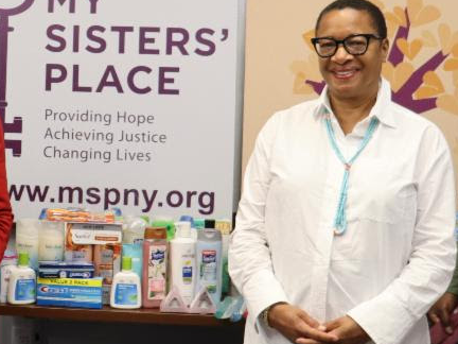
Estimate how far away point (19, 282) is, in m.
2.678
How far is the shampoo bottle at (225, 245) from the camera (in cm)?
281.1
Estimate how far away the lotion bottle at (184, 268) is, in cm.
267.2
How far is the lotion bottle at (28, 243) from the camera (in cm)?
276.6
